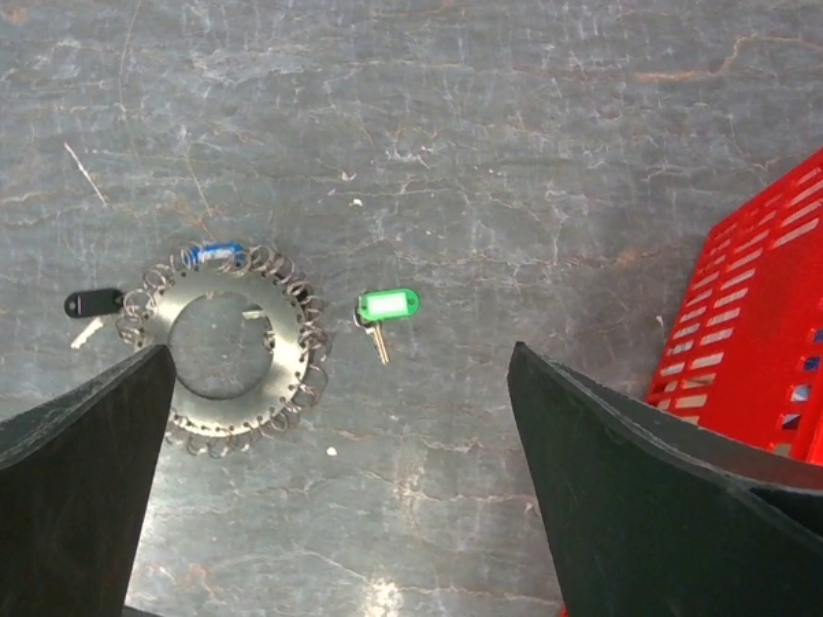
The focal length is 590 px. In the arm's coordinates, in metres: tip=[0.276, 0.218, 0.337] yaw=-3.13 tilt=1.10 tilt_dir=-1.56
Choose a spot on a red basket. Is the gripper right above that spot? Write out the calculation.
Red basket: pixel (812, 264)
Going straight down, the gripper lands at: (344, 401)
Error right in the image ≈ 0.256 m
Error up in the image ≈ 0.065 m
Image right, in the arm's axes = (cos(yaw), sin(yaw)) = (cos(-3.13), sin(-3.13)) = (-1.000, -0.012)
Image up, in the arm's axes = (-sin(yaw), cos(yaw)) = (0.012, -1.000)
Move = error right · image right + error up · image up = 0.256 · (-1.000, -0.012) + 0.065 · (0.012, -1.000) = (-0.255, -0.068) m
New position = tip + move = (0.276, 0.218) + (-0.255, -0.068) = (0.021, 0.150) m
Length of the move = √((-0.255)² + (-0.068)²) = 0.264 m
Lined up (within 0.02 m)? 0.264 ≥ 0.02, so no
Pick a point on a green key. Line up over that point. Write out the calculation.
Green key: pixel (392, 303)
Going straight down, the gripper lands at: (344, 401)
Error right in the image ≈ 0.039 m
Error up in the image ≈ 0.078 m
Image right, in the arm's axes = (cos(yaw), sin(yaw)) = (cos(-3.13), sin(-3.13)) = (-1.000, -0.012)
Image up, in the arm's axes = (-sin(yaw), cos(yaw)) = (0.012, -1.000)
Move = error right · image right + error up · image up = 0.039 · (-1.000, -0.012) + 0.078 · (0.012, -1.000) = (-0.038, -0.078) m
New position = tip + move = (0.276, 0.218) + (-0.038, -0.078) = (0.238, 0.140) m
Length of the move = √((-0.038)² + (-0.078)²) = 0.087 m
Lined up before moving (within 0.02 m)? 0.087 ≥ 0.02, so no
